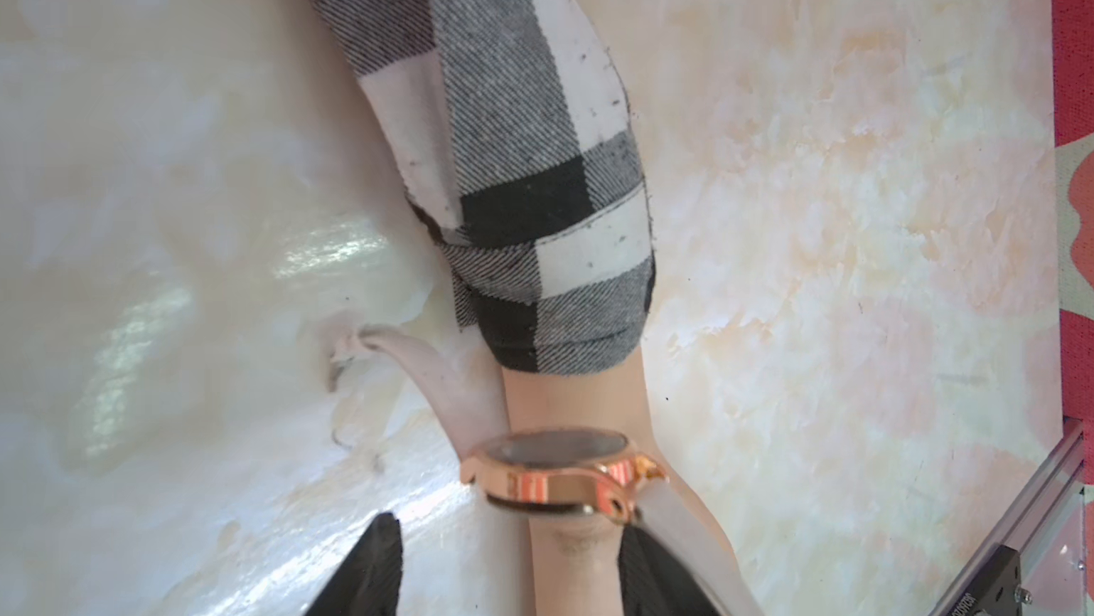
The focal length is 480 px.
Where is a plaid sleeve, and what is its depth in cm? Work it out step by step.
Pixel: (473, 48)
Opposite edges: (382, 128), (592, 30)
Size in the image = √((592 - 382)² + (128 - 30)²) = 232 px
True size ≈ 5.0 cm
Distance from the camera = focal length × true size / size in the image = 480 × 5.0 / 232 = 10.3 cm
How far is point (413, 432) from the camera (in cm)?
14.6
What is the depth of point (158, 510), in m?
0.12
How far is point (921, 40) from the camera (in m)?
0.29
